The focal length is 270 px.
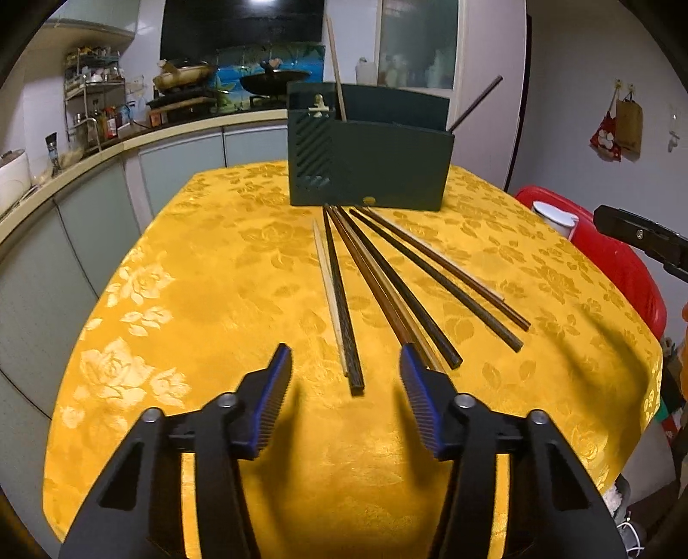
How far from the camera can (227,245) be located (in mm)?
257

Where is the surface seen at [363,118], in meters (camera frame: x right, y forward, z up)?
(0.025, 0.297, 0.219)

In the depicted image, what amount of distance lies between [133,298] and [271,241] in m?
0.15

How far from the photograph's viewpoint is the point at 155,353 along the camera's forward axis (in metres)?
0.15

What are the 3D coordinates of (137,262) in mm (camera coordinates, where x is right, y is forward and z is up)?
(-228, 228, 25)

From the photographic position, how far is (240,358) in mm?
155

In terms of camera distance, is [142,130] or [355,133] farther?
[142,130]

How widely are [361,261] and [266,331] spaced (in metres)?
0.11

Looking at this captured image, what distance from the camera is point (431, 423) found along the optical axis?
70mm

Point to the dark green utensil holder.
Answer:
(370,167)

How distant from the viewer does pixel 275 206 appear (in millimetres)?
332

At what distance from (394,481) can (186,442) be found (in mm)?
98

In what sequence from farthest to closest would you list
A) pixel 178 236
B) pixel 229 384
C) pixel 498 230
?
pixel 498 230 → pixel 178 236 → pixel 229 384

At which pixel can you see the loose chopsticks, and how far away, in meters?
[379,280], 0.217 meters

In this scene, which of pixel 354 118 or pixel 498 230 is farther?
pixel 498 230

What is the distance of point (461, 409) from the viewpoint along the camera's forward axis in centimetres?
7.1

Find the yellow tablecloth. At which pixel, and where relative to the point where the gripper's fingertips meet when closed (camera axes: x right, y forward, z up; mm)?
(193,280), offset (-135, 81, 40)

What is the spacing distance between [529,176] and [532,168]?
83 millimetres

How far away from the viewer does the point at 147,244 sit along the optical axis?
257 mm

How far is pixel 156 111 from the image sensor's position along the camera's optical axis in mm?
708
